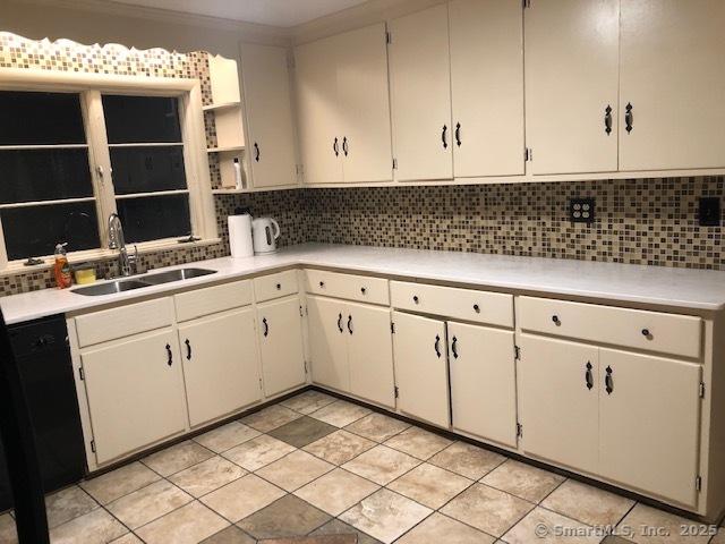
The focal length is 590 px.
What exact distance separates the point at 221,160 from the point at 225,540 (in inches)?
97.3

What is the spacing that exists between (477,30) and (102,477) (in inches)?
115

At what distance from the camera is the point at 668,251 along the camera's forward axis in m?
2.75

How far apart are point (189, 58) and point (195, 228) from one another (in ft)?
3.61

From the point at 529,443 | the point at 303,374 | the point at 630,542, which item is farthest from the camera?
the point at 303,374

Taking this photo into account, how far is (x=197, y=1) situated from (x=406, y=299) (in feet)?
6.32

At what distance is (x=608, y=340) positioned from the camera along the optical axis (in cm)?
235

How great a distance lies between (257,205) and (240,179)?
1.35 feet

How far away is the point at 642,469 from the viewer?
2.35 m

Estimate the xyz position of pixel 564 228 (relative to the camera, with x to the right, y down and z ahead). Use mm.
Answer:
(1062, -229, 3107)

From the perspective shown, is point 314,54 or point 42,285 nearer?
point 42,285

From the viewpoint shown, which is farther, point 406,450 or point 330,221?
point 330,221

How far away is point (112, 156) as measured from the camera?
359cm

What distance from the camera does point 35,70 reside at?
125 inches

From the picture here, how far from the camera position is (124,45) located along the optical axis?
3.18 metres

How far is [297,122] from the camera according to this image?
160 inches

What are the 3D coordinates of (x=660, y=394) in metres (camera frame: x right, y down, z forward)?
(1.13, 0.47, 2.25)

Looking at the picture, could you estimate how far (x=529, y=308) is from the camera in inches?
102

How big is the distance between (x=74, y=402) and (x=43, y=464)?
0.29 meters

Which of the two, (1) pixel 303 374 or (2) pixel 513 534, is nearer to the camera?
(2) pixel 513 534

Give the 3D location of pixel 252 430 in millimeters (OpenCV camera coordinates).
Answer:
(-633, 906, 3391)

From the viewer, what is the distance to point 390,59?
11.2 ft

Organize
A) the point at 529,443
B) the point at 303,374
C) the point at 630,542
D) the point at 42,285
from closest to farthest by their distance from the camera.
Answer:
the point at 630,542
the point at 529,443
the point at 42,285
the point at 303,374
